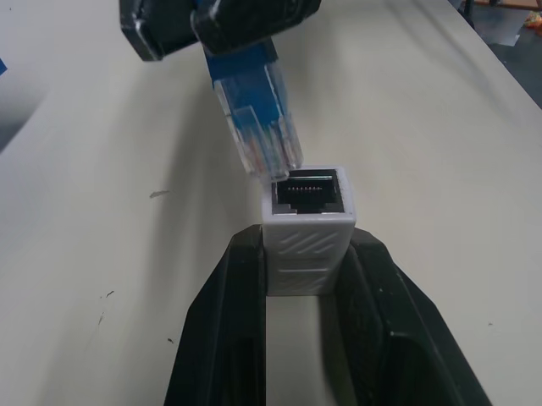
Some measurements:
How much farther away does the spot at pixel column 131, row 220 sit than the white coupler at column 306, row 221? About 41 millimetres.
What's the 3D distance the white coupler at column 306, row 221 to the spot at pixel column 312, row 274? Just about 20 millimetres.
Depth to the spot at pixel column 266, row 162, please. The camera is 69 millimetres from the spot at pixel column 266, row 162.
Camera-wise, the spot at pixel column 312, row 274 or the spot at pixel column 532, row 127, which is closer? Closer: the spot at pixel column 312, row 274
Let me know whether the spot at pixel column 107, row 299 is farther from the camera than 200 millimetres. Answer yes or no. no
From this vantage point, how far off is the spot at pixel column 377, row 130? I'd say 144 millimetres.
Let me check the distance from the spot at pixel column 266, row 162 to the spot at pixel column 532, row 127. I'd say 144 millimetres.
